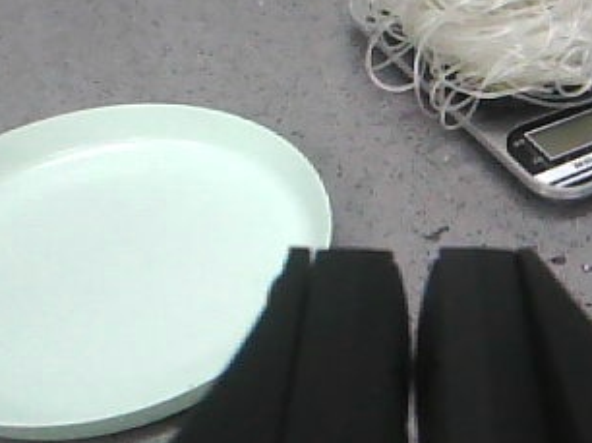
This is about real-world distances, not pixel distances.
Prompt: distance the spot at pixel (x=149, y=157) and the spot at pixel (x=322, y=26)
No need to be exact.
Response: 16 cm

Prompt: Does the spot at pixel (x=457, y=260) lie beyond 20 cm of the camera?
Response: no

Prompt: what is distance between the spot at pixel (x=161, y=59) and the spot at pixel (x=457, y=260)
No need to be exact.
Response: 45 cm

